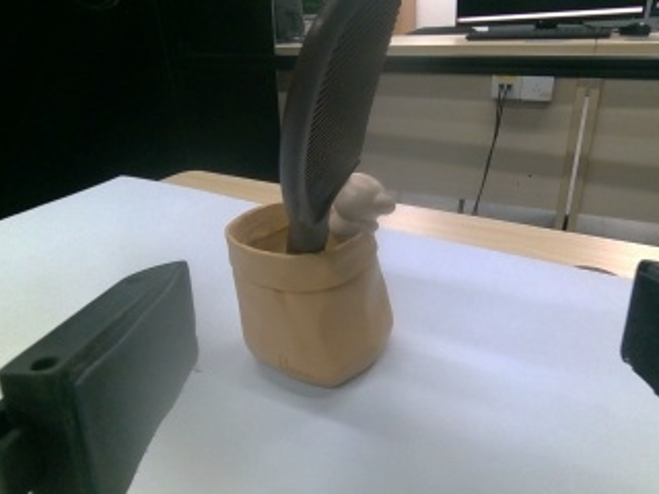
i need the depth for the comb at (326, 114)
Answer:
13.1cm
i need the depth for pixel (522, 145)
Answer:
131.8cm
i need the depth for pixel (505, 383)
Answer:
22.1cm
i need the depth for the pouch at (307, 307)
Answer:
21.1cm
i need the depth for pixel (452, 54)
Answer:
96.6cm
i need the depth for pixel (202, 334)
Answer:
28.5cm
